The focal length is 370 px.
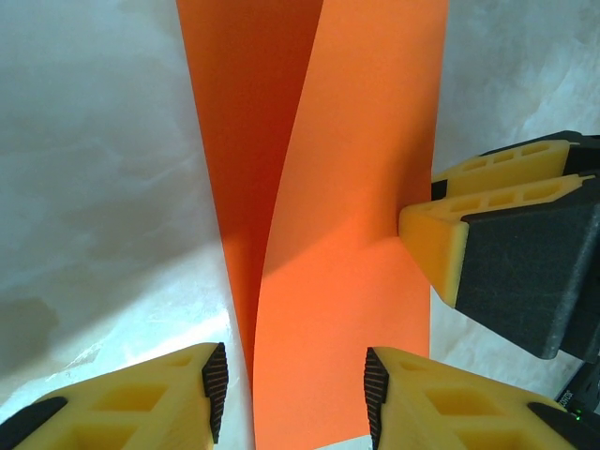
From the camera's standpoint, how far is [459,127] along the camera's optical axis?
19.1 centimetres

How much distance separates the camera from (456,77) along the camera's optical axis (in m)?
0.183

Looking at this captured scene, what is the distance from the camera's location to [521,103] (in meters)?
0.226

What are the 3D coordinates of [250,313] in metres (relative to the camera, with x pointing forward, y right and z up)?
(0.135, -0.016, -0.031)

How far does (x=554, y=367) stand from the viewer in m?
0.342

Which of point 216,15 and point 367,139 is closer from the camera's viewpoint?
point 216,15

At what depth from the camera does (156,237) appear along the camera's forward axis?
0.110m

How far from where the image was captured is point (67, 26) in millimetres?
89

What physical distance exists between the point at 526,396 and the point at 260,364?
3.75 inches

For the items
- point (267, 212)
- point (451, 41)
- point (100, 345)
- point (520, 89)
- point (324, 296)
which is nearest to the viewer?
point (100, 345)

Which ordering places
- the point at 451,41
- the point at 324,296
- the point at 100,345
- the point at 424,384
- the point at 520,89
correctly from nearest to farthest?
the point at 424,384, the point at 100,345, the point at 324,296, the point at 451,41, the point at 520,89

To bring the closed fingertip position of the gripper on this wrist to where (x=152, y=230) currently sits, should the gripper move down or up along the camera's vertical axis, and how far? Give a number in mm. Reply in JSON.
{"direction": "up", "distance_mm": 34}

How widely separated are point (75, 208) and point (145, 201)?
18 mm

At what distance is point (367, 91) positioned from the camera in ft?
0.474

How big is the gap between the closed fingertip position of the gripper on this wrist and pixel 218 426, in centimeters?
2.4

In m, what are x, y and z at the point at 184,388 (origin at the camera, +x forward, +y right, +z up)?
(0.067, -0.020, -0.029)

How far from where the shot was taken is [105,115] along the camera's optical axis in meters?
0.097

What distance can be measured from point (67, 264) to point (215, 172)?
0.049 meters

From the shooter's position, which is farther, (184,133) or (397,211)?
(397,211)

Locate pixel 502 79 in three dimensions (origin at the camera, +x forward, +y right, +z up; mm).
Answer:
(208, 119, 85)

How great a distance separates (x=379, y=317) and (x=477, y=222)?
0.073 m

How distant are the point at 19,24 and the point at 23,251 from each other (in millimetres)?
54

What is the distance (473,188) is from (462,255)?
2.16 inches

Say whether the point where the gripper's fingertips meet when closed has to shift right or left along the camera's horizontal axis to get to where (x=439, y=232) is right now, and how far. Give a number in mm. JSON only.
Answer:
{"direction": "right", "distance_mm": 50}

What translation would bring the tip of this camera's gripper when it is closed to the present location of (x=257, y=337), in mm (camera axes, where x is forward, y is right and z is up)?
(44, -14, -7)

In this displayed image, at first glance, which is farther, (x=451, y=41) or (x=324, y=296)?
(x=451, y=41)

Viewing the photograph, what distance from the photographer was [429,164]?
6.59 inches
